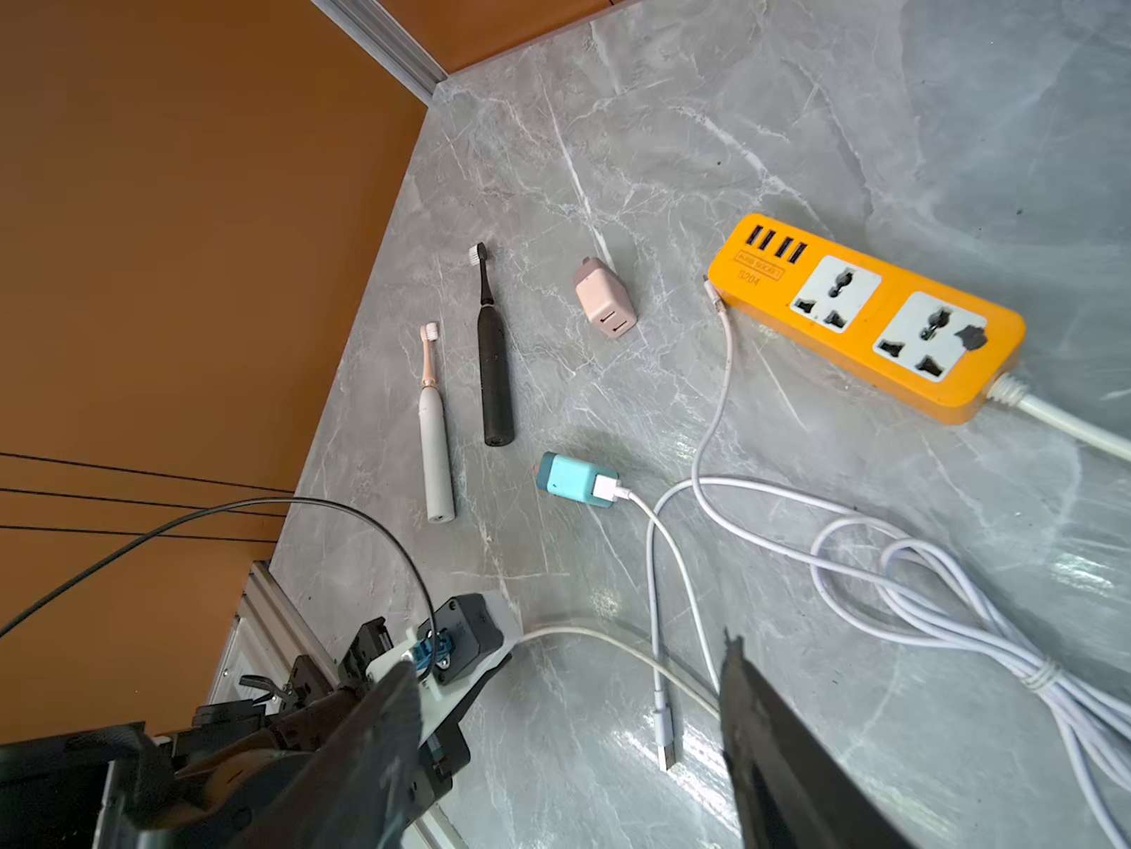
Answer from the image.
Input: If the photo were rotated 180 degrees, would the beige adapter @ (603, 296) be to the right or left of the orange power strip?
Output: right
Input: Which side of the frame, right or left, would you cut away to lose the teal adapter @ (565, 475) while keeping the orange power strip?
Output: left
